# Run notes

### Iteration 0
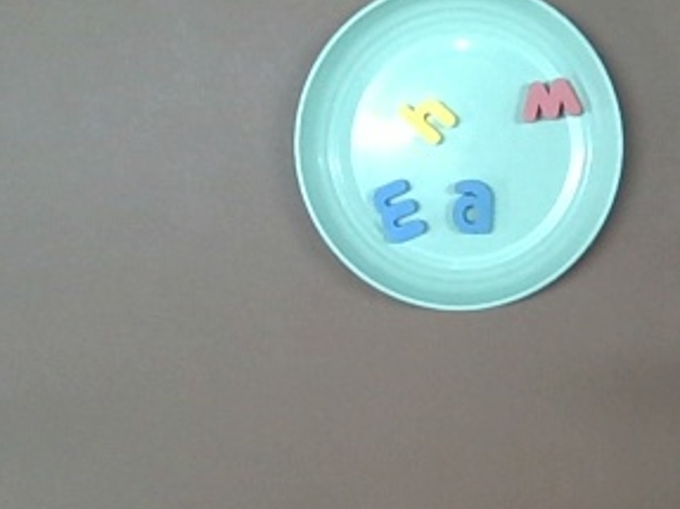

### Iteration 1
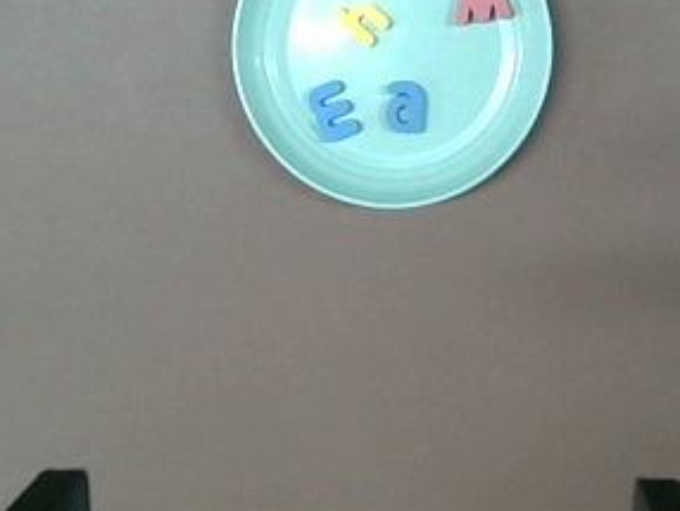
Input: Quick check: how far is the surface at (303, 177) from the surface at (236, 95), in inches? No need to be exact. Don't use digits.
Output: Three inches
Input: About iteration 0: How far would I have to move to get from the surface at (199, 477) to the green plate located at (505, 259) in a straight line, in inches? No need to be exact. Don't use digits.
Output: Ten inches
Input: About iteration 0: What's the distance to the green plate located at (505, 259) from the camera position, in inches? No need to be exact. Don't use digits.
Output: Twenty-three inches
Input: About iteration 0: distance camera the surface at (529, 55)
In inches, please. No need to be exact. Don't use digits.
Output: Twenty-two inches
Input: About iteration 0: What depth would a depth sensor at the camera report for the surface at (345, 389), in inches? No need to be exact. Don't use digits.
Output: Twenty-four inches
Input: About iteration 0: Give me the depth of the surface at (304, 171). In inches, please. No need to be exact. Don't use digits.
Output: Twenty-three inches
